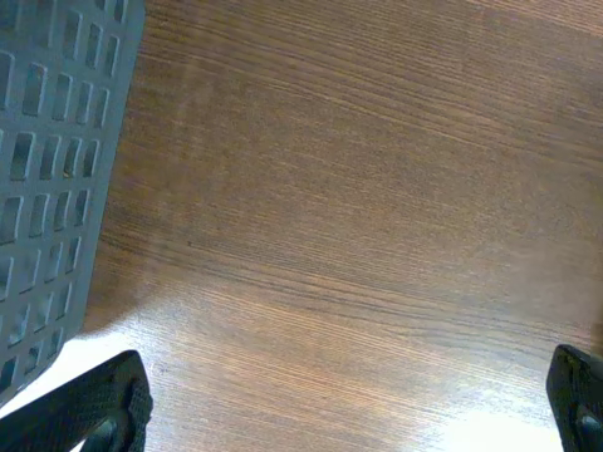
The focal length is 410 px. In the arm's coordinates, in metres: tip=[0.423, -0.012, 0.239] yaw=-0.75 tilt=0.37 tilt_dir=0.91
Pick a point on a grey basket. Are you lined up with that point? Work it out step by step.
Grey basket: at (40, 52)
Where the gripper would land: (359, 241)
Gap right in the picture ≈ -0.174 m
Gap up in the picture ≈ 0.117 m
Picture right, in the arm's axes = (cos(yaw), sin(yaw)) = (cos(-0.75), sin(-0.75)) = (0.732, -0.682)
Picture up, in the arm's axes = (-sin(yaw), cos(yaw)) = (0.682, 0.732)
Move = gap right * picture right + gap up * picture up = -0.174 * (0.732, -0.682) + 0.117 * (0.682, 0.732) = (-0.048, 0.204) m
Goal = tip + move = (0.423, -0.012) + (-0.048, 0.204) = (0.375, 0.192) m
Distance to move = sqrt((-0.048)^2 + 0.204^2) = 0.210 m
Lined up (within 0.02 m)? 0.210 >= 0.02, so no
